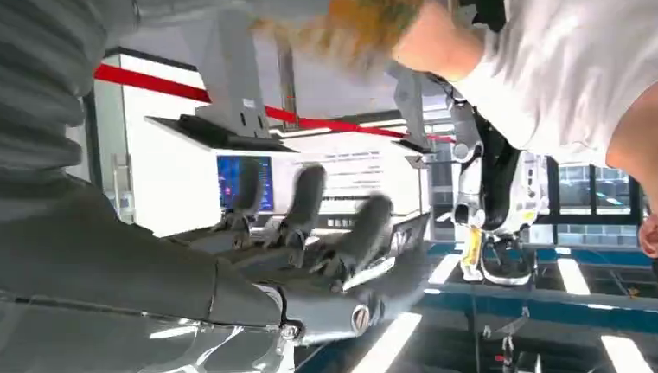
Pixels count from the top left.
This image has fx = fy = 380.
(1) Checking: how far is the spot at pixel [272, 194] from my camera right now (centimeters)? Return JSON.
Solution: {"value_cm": 856.8}
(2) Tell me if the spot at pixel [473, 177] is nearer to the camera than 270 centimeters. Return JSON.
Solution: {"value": true}
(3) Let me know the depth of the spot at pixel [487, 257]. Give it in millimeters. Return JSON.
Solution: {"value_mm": 1819}
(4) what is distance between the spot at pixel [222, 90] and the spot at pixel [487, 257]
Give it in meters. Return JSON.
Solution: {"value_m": 1.432}
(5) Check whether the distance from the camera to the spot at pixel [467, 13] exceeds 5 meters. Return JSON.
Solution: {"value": false}
